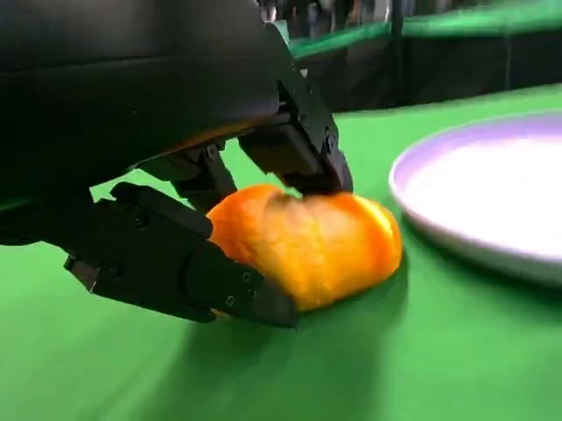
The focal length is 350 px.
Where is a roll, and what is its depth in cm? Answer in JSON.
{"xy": [307, 246], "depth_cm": 13.2}
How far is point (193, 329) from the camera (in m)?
0.161
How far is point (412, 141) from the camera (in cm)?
36.1
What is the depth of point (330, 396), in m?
0.115
